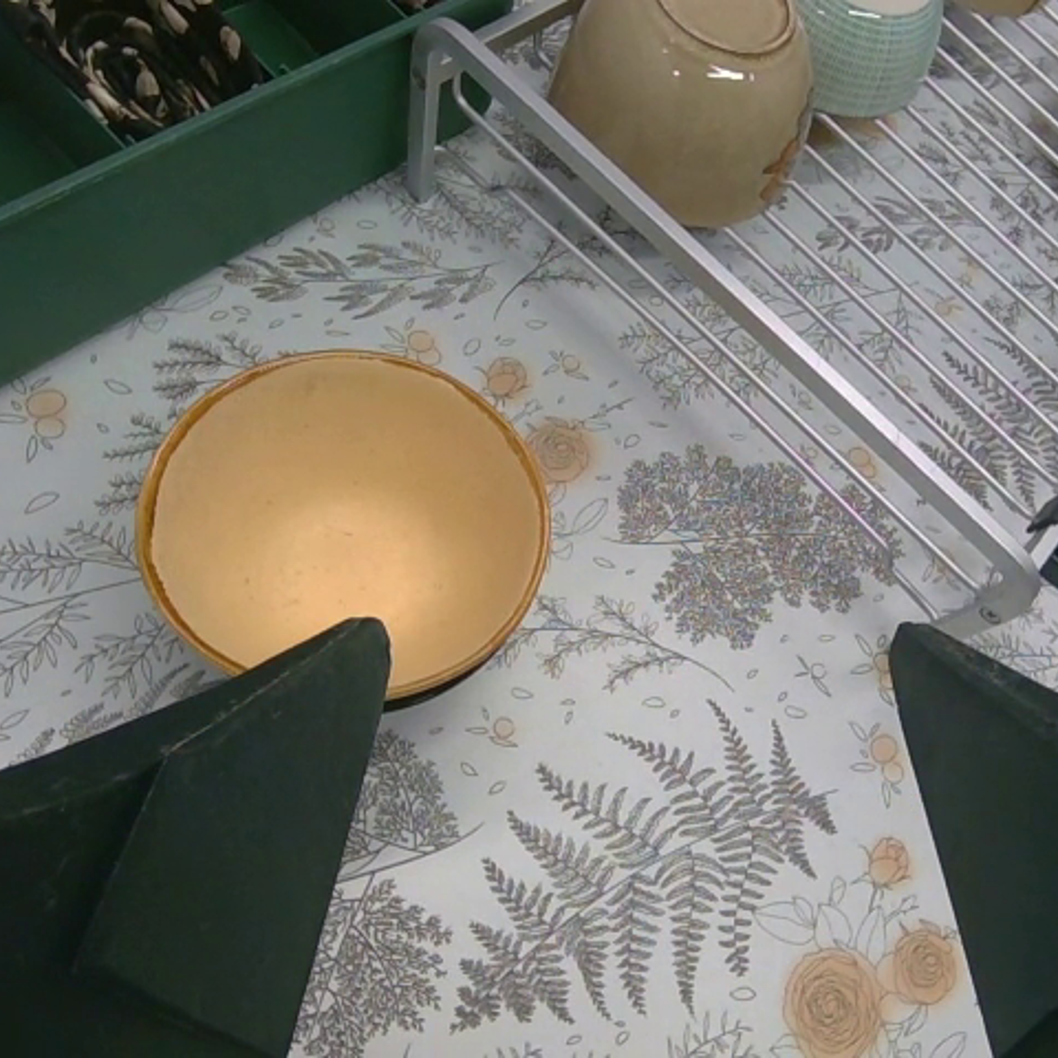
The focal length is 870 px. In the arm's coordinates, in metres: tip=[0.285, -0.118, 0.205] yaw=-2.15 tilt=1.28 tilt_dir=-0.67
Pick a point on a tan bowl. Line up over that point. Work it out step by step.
Tan bowl: at (338, 486)
Spot straight below the gripper: (500, 774)
Gap right in the image ≈ -0.066 m
Gap up in the image ≈ 0.088 m
Image right, in the arm's axes = (cos(yaw), sin(yaw)) = (cos(-2.15), sin(-2.15)) = (-0.547, -0.837)
Image up, in the arm's axes = (-sin(yaw), cos(yaw)) = (0.837, -0.547)
Move = gap right * image right + gap up * image up = -0.066 * (-0.547, -0.837) + 0.088 * (0.837, -0.547) = (0.110, 0.007) m
New position = tip + move = (0.285, -0.118) + (0.110, 0.007) = (0.395, -0.111) m
Length of the move = sqrt(0.110^2 + 0.007^2) = 0.110 m
Already lined up (within 0.02 m)? 0.110 >= 0.02, so no
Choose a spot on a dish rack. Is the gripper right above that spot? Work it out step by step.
Dish rack: at (979, 314)
Spot straight below the gripper: (500, 774)
Gap right in the image ≈ 0.230 m
Gap up in the image ≈ 0.241 m
Image right, in the arm's axes = (cos(yaw), sin(yaw)) = (cos(-2.15), sin(-2.15)) = (-0.547, -0.837)
Image up, in the arm's axes = (-sin(yaw), cos(yaw)) = (0.837, -0.547)
Move = gap right * image right + gap up * image up = 0.230 * (-0.547, -0.837) + 0.241 * (0.837, -0.547) = (0.076, -0.324) m
New position = tip + move = (0.285, -0.118) + (0.076, -0.324) = (0.361, -0.442) m
Length of the move = sqrt(0.076^2 + (-0.324)^2) = 0.333 m
Lined up (within 0.02 m)? 0.333 >= 0.02, so no
